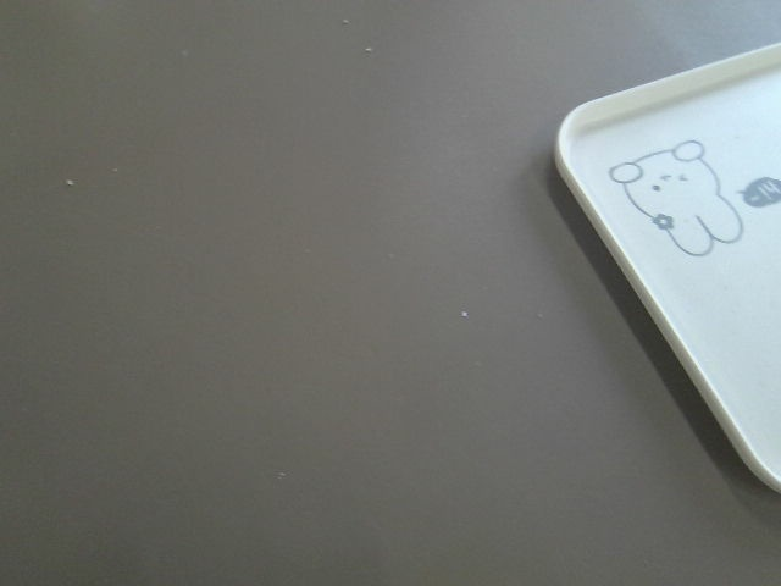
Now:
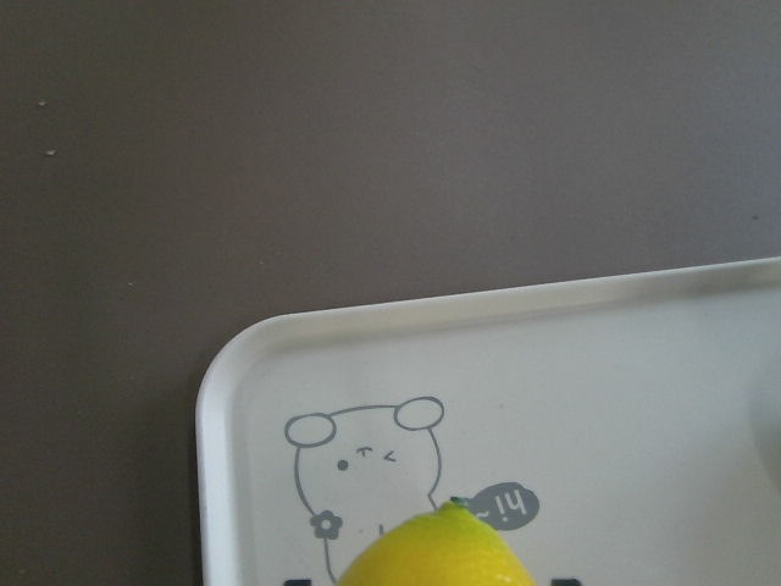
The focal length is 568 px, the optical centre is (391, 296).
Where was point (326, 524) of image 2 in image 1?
[663, 221]
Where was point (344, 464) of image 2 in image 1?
[657, 187]
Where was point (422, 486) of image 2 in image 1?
[711, 190]
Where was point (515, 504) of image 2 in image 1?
[772, 189]
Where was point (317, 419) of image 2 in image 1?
[627, 166]
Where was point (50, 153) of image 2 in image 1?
[370, 46]
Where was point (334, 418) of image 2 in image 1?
[637, 163]
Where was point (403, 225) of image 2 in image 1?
[621, 46]
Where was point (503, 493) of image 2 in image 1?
[761, 184]
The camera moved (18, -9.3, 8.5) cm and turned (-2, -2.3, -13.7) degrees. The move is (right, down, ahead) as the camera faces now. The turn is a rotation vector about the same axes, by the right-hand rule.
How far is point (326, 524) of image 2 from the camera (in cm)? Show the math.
Match in image 1: (663, 221)
Lens distortion: small
Without the rotation = (663, 221) rotated by (2, 2.3, 13.7) degrees = (705, 270)
Parallax in x = 705 - 326 = 379 px
Pixels from centre = 705 - 391 = 314 px
Depth = (focal length · move right - pixels from centre · move ahead) / parallax = (568 · 18 - 314 · 8.5) / 379 = (10224 - 2669) / 379 = 7555 / 379 = 19.9 cm
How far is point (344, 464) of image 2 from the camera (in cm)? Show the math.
Match in image 1: (657, 187)
Lens distortion: small
Without the rotation = (657, 187) rotated by (2, 2.3, 13.7) degrees = (708, 235)
Parallax in x = 708 - 344 = 364 px
Pixels from centre = 708 - 391 = 317 px
Depth = (focal length · move right - pixels from centre · move ahead) / parallax = (568 · 18 - 317 · 8.5) / 364 = (10224 - 2694.5) / 364 = 7529.5 / 364 = 20.7 cm
